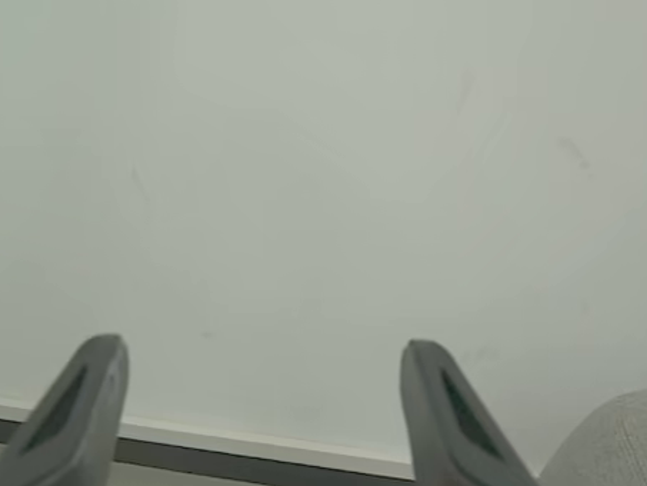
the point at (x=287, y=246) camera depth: 72.6 cm.
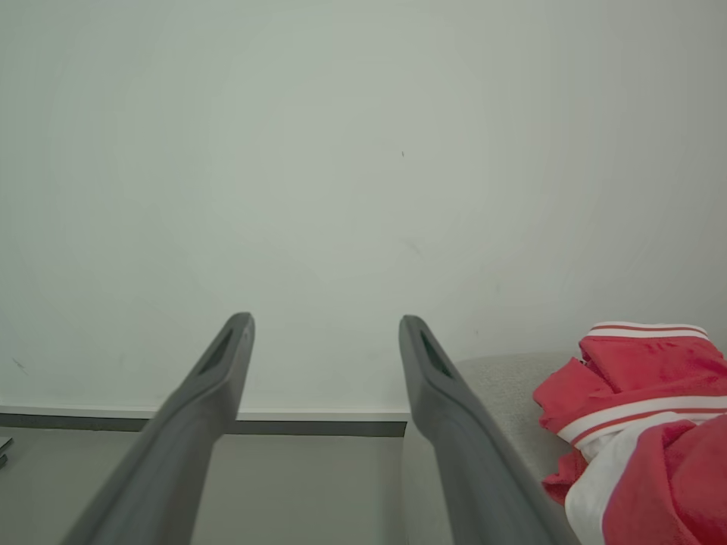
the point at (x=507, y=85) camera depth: 61.4 cm.
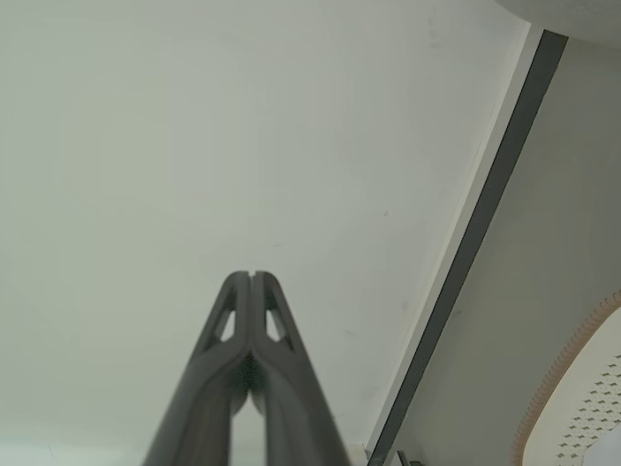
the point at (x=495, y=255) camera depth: 79.4 cm.
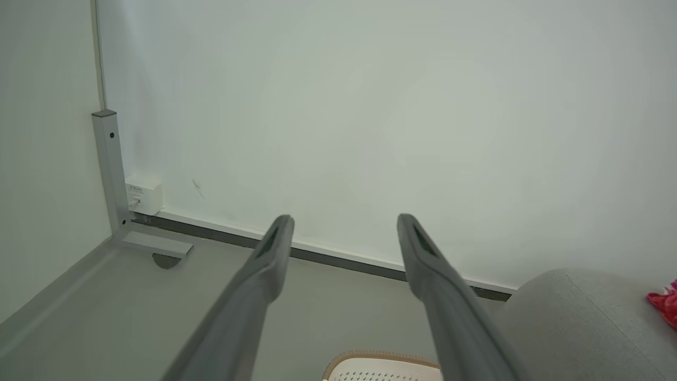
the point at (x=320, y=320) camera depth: 66.5 cm.
